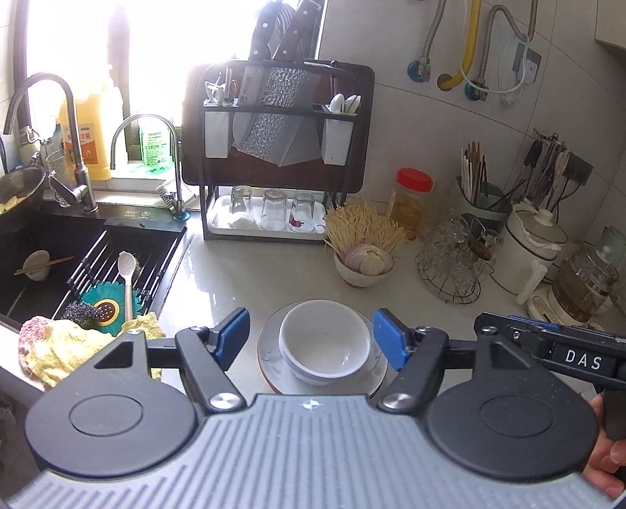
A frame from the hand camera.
What is the Euclidean distance between point column 447, row 168 and point column 290, row 150 (mm)? Return JSON.
Answer: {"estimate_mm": 435}
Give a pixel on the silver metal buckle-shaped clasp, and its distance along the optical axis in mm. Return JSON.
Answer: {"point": null, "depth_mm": null}
Is a white bowl visible? Return JSON.
Answer: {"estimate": true}
I'd like the distance from the camera to the pale kitchen counter at column 250, row 273. Use mm. Return JSON.
Answer: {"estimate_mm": 557}
